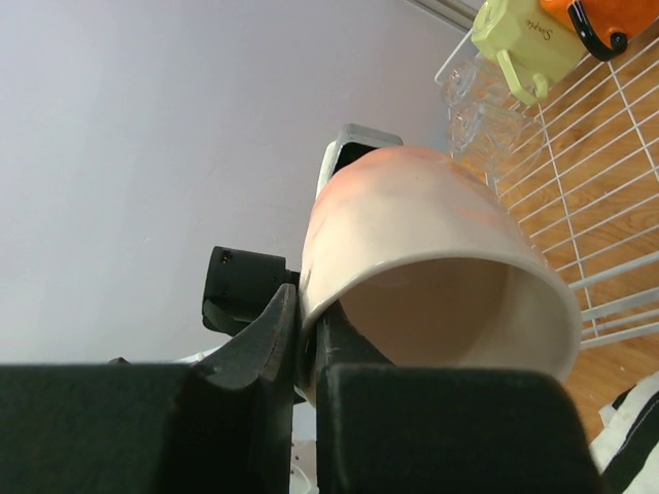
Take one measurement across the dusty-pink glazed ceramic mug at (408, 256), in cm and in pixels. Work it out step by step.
Actual span: about 7.5 cm
Endpoints: (303, 248), (550, 267)
Span in pixels = sqrt((550 - 303)^2 + (267 - 248)^2) = 248 px
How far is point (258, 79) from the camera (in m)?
0.713
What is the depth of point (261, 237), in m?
0.774
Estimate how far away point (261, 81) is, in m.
0.714
